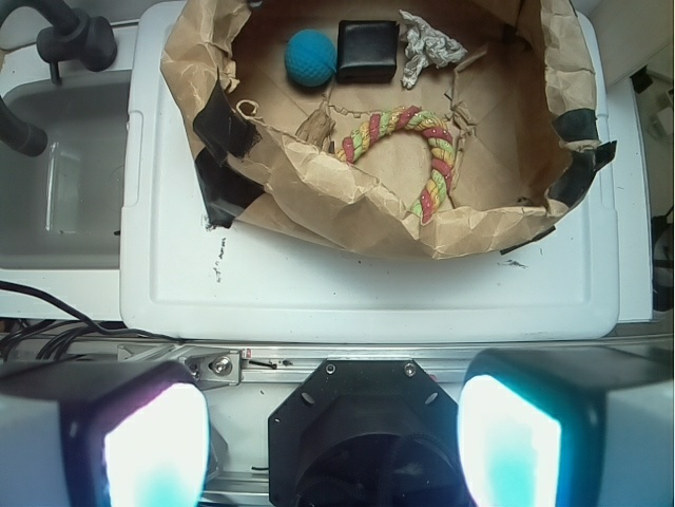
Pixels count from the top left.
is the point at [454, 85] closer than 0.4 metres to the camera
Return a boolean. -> True
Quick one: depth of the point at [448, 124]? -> I'd estimate 0.284 metres.
